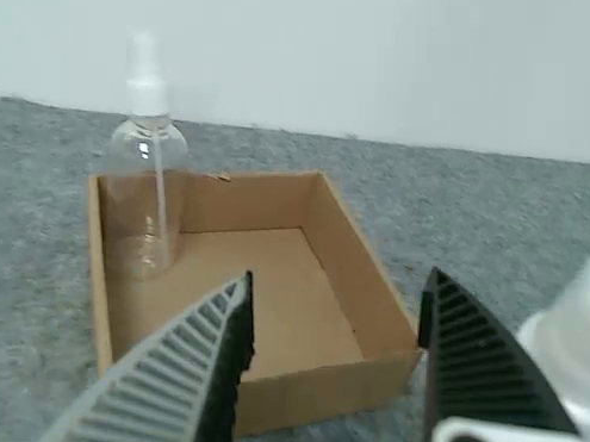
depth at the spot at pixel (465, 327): 10 cm
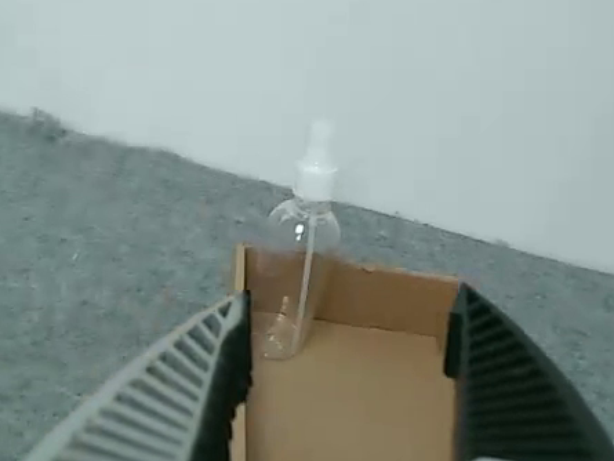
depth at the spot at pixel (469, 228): 59 cm
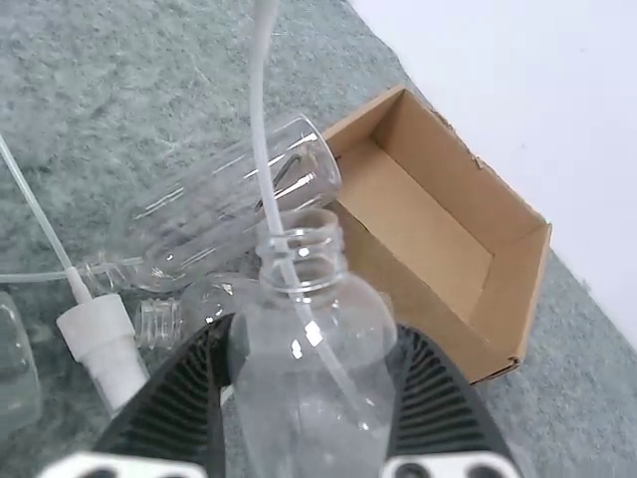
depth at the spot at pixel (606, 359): 38 cm
